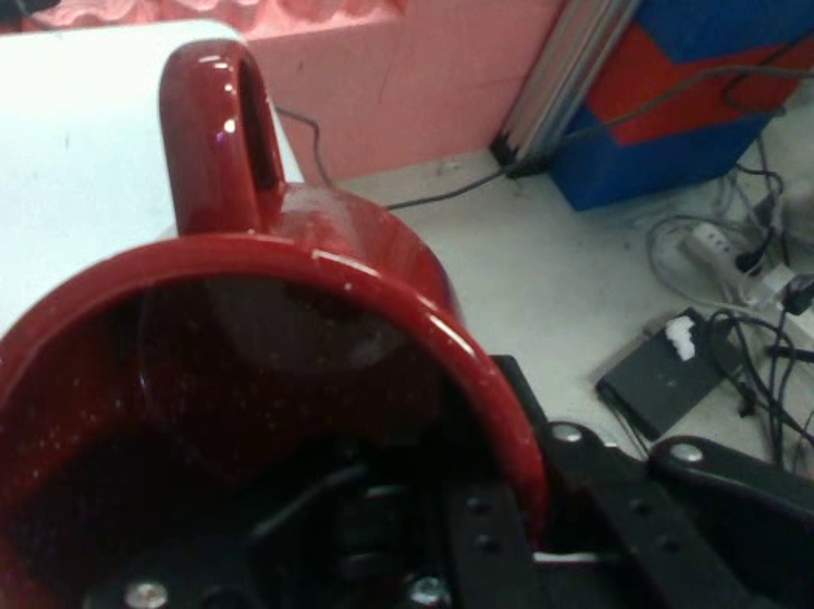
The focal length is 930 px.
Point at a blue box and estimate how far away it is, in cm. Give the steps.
Pixel: (595, 172)
Opposite edges: (554, 179), (760, 130)
Apparent size = sqrt((760 - 554)^2 + (179 - 130)^2) = 212 px
Actual size ≈ 31.7 cm
Depth = focal length * actual size / apparent size = 930 * 31.7 / 212 = 139.1 cm
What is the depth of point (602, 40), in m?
1.245
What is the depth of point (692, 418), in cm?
126.1
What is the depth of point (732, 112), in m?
1.354
